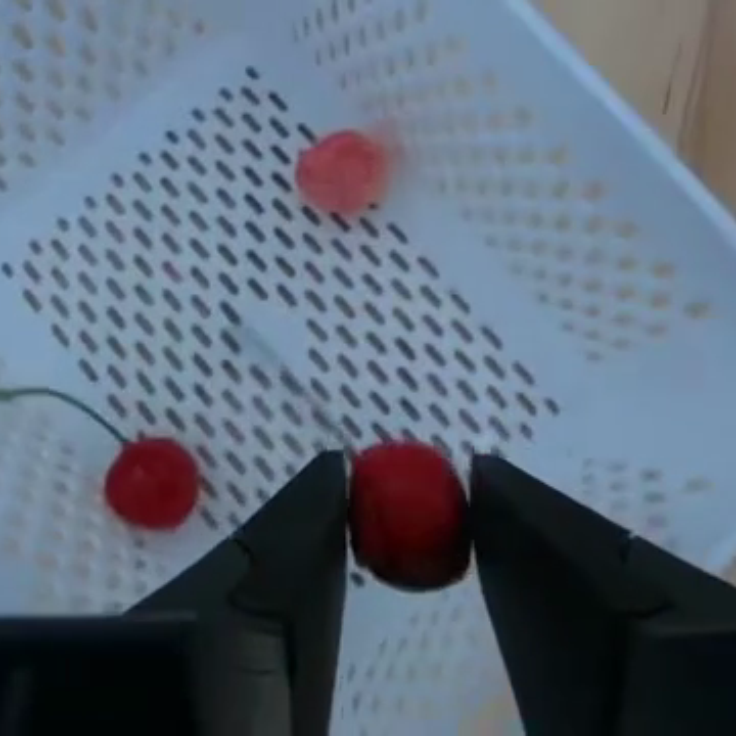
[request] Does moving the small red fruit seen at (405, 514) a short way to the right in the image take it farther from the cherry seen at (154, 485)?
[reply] Yes
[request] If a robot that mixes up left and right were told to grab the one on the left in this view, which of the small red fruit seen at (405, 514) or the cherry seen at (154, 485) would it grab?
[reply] The small red fruit
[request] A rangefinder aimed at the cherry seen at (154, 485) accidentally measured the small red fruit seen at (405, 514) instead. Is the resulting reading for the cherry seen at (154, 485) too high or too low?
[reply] Too low
